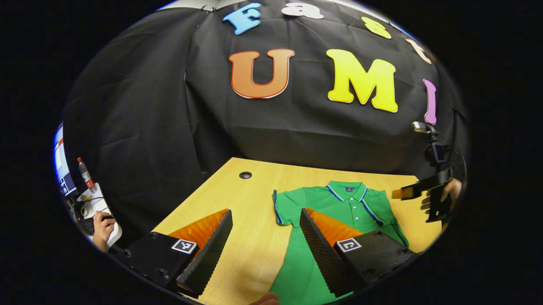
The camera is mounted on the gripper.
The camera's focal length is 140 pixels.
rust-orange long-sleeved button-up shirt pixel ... no rust-orange long-sleeved button-up shirt in view
spread sleeve in frame ... yes
